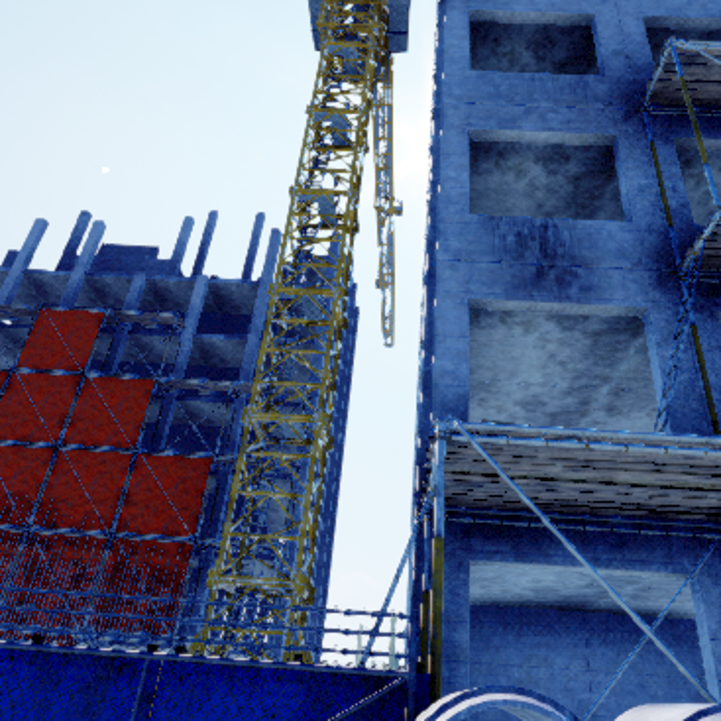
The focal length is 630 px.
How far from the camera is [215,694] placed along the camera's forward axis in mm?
4989

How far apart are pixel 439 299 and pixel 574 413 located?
21.9ft

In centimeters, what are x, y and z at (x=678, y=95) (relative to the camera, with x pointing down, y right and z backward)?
(-517, 620, -1134)

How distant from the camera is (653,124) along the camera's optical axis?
38.5ft

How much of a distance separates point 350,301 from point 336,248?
1248 cm

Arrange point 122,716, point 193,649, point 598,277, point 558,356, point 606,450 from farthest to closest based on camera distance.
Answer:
1. point 193,649
2. point 558,356
3. point 598,277
4. point 606,450
5. point 122,716

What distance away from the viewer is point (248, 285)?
40.0m

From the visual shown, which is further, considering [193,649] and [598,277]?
[193,649]

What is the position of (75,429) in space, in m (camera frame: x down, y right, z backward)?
(3.26, -14.43, -33.70)

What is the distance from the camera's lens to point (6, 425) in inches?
1339

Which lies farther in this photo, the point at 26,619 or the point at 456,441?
the point at 26,619

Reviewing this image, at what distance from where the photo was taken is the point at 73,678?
16.7 ft

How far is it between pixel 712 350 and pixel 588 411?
561 cm

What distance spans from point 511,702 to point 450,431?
2806 millimetres

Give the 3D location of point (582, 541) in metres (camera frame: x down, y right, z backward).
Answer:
(2.32, 2.94, -8.43)

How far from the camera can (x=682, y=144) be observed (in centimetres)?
1169

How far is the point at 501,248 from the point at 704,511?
505 centimetres

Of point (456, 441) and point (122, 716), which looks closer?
point (122, 716)

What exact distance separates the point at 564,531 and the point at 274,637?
24784 millimetres

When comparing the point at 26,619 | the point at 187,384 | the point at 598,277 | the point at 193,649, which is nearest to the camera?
the point at 598,277

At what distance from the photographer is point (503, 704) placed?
347 cm

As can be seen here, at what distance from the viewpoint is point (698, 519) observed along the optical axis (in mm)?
8442

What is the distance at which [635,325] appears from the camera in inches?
445
